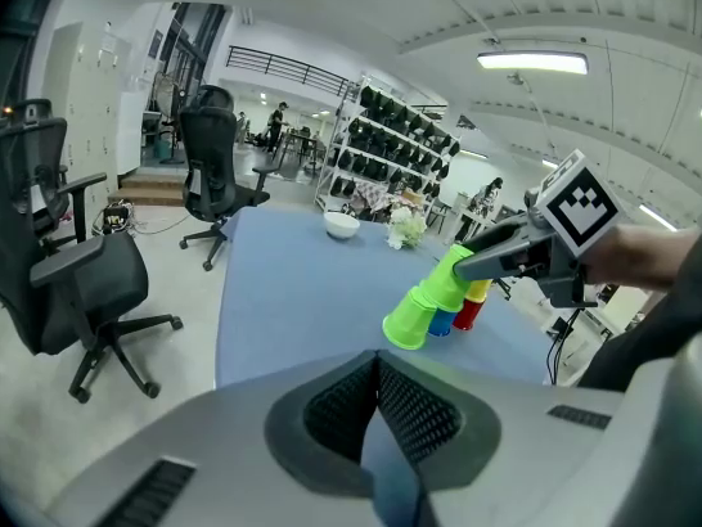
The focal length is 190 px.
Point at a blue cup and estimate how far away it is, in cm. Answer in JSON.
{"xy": [440, 324], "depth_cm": 31.0}
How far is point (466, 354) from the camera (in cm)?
29.7
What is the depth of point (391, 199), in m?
2.180
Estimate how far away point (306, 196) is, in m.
3.028
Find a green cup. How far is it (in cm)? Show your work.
Pixel: (406, 324)
Edges: (396, 307), (426, 333)
Span in the image = sqrt((426 - 396)^2 + (333 - 307)^2) = 40 px
Physical span ≈ 5.9 cm
Depth = focal length * physical span / span in the image = 190 * 5.9 / 40 = 28.0 cm
